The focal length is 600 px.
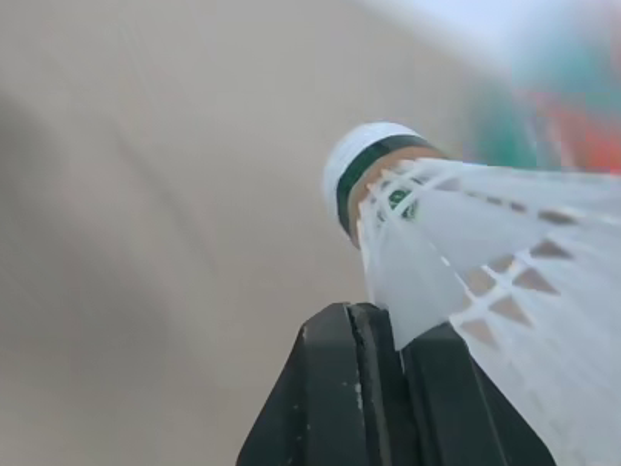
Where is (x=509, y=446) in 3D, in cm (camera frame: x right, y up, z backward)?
(2.1, -2.2, -6.1)

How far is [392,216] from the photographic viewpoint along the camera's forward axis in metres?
0.093

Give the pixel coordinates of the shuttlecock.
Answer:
[547, 280]

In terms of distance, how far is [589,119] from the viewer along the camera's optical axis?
389 millimetres

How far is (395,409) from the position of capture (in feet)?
0.212

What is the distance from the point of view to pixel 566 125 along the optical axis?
388 millimetres

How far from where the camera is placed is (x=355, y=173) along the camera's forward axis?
108mm

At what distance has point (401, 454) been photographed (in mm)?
60

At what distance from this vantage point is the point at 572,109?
39.5 centimetres

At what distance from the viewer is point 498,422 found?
6.4cm
